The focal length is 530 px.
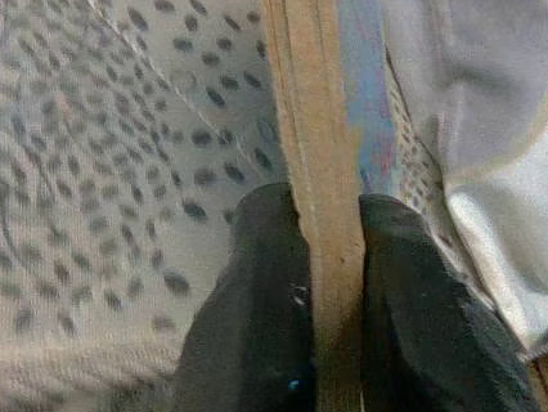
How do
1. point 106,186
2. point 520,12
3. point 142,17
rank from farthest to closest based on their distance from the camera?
point 520,12, point 142,17, point 106,186

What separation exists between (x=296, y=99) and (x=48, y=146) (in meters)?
0.09

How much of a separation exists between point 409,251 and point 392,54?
25.0cm

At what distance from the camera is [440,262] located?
0.07 m

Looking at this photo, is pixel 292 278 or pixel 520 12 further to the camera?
pixel 520 12

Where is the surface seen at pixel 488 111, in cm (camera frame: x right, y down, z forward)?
(11.2, -5.0, 27.0)

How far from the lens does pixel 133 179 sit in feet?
0.48

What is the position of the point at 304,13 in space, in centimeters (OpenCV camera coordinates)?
(0.4, -2.7, 7.4)

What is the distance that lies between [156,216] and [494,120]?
0.20 meters

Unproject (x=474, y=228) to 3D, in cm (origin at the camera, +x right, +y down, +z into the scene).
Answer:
(11.2, 1.3, 29.1)

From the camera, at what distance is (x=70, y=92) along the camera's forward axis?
14.5 centimetres

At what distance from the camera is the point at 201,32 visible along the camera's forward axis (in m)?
0.19

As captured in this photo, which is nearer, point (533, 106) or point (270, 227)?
point (270, 227)

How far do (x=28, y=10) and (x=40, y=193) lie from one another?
5.4 cm

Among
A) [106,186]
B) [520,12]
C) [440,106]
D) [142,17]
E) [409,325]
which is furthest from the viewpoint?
[440,106]

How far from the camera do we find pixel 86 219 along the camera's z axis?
135mm

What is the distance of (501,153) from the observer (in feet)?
0.89

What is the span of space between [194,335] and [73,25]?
4.76 inches

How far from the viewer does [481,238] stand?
0.29m

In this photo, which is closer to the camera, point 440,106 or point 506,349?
point 506,349

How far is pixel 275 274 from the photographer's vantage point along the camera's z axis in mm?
69

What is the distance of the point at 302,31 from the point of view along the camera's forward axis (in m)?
0.07
